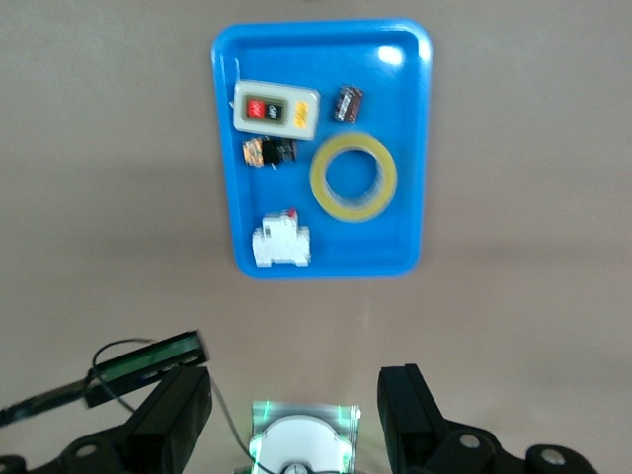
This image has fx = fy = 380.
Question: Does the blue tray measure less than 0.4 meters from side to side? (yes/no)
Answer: Yes

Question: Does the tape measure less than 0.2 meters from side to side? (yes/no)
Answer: Yes

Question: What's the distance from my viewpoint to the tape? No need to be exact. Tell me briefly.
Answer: It's 0.51 meters away.

